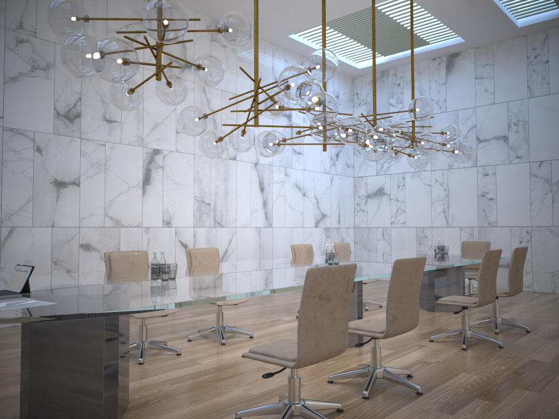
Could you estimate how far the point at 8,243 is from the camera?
6062 mm

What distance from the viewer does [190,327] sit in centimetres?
598

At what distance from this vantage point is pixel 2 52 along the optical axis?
6.08m

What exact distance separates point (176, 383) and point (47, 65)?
4832mm

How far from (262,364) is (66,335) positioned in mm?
1944

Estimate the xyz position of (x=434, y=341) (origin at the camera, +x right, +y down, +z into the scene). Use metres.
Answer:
(1.66, 1.42, 5.18)

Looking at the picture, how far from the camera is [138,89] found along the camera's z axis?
13.4ft

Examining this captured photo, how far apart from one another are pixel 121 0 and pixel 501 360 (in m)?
7.00

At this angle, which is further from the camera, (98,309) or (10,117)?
(10,117)

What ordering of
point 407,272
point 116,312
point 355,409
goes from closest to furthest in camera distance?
1. point 116,312
2. point 355,409
3. point 407,272

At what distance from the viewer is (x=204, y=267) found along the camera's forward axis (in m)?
4.75

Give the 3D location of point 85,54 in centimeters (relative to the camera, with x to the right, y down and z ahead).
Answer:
(-124, -99, 308)

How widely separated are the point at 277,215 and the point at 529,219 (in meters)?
4.89

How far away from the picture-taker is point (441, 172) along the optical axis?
1054cm

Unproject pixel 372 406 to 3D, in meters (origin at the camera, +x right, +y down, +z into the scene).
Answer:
(0.63, 1.34, 3.30)

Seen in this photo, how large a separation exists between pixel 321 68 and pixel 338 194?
754cm

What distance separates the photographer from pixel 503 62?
976 centimetres

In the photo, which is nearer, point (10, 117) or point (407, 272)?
point (407, 272)

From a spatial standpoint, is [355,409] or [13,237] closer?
[355,409]

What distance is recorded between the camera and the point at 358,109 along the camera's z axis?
39.4ft

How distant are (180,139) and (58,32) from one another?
4661 mm

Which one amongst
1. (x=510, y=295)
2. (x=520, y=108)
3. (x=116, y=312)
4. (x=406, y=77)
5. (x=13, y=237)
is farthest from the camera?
(x=406, y=77)

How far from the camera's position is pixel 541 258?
919cm
